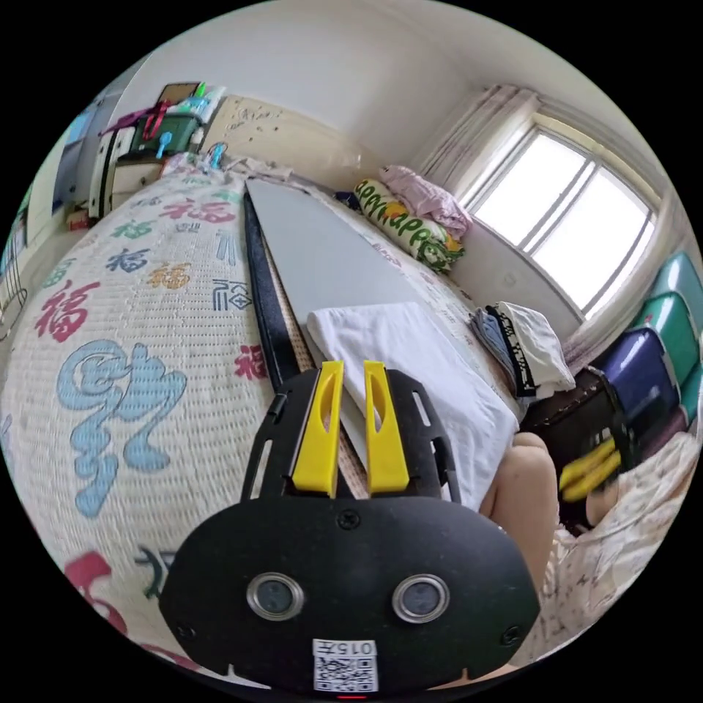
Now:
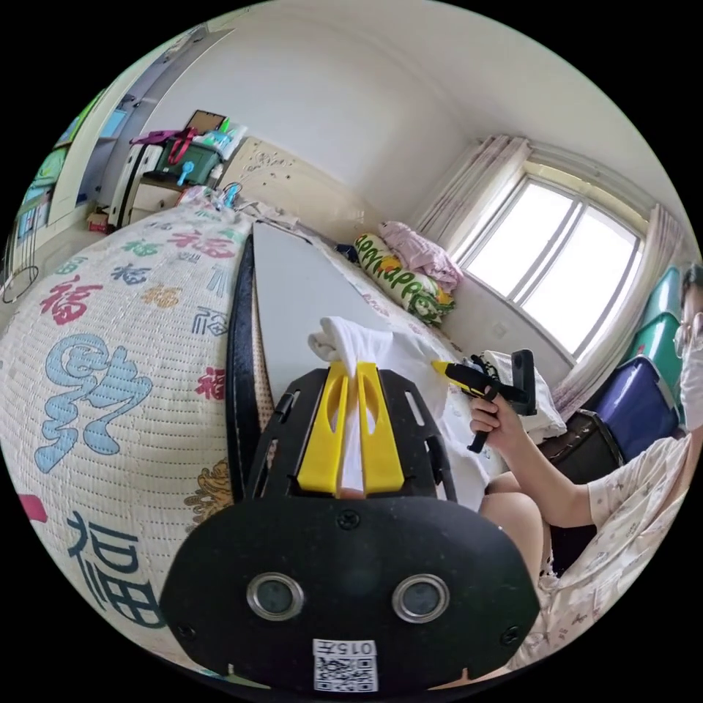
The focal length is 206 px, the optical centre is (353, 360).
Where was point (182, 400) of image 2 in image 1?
[224, 388]
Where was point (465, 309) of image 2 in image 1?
[474, 256]
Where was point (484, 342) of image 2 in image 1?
[494, 290]
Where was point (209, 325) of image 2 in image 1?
[230, 298]
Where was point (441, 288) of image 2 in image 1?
[450, 234]
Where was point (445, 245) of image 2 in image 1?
[452, 189]
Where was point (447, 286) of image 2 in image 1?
[456, 233]
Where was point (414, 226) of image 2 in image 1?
[418, 169]
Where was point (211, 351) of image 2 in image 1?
[241, 327]
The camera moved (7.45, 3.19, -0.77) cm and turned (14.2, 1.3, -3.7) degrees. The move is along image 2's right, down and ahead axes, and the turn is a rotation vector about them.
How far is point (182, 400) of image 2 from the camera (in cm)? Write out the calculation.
Same point in image 1: (224, 388)
Lens distortion: too large to triangulate
Depth by eye ≈ 28.0 cm
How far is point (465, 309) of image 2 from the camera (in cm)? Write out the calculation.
Same point in image 1: (474, 256)
Lens distortion: too large to triangulate
Depth by eye ≈ 250.2 cm
